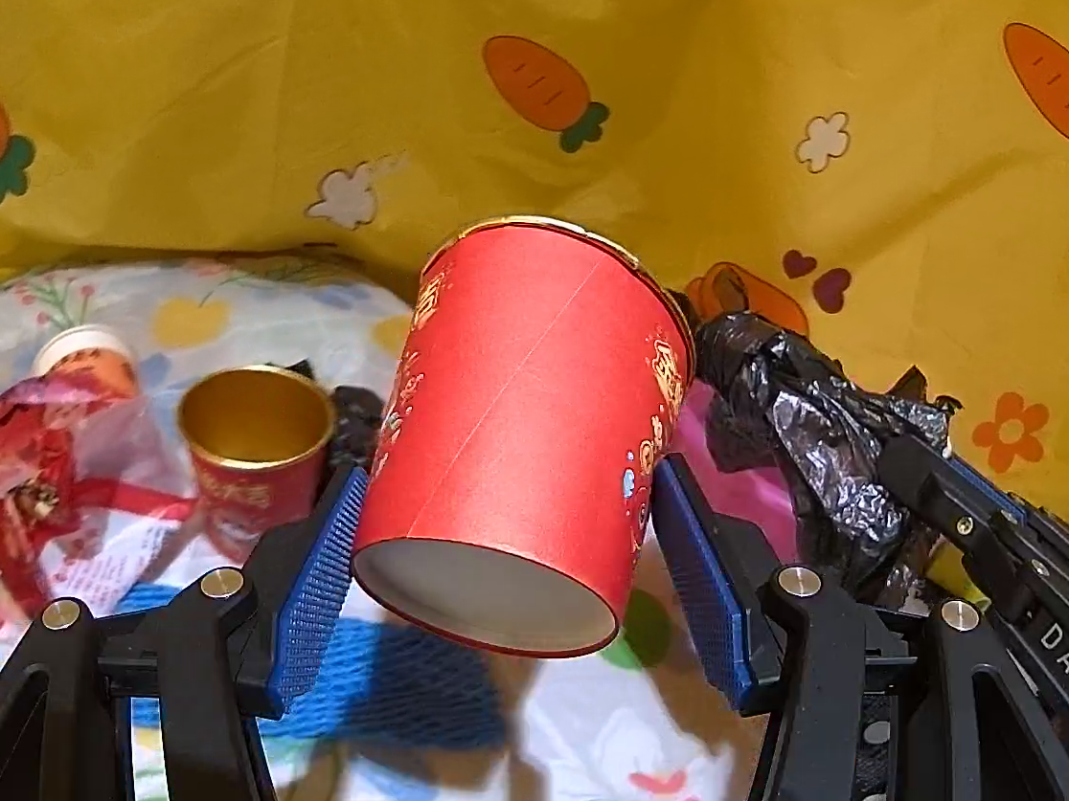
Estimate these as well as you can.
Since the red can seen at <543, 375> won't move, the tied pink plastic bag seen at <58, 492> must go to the right in the image to meet it.
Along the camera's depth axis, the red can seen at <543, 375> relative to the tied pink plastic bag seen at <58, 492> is closer.
